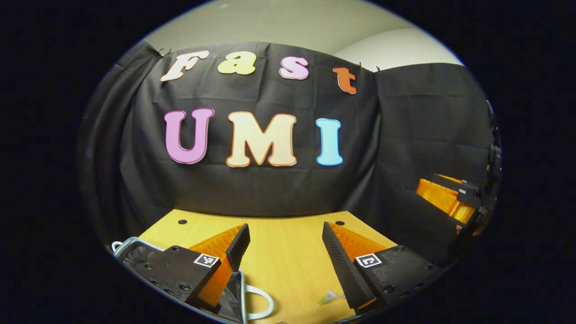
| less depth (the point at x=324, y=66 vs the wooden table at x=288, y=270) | the wooden table at x=288, y=270 |
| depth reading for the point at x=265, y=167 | 0.676 meters |
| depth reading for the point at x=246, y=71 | 0.563 meters |
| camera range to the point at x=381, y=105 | 0.737 meters |
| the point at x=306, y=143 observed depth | 0.701 meters |
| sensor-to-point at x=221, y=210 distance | 0.648 meters |
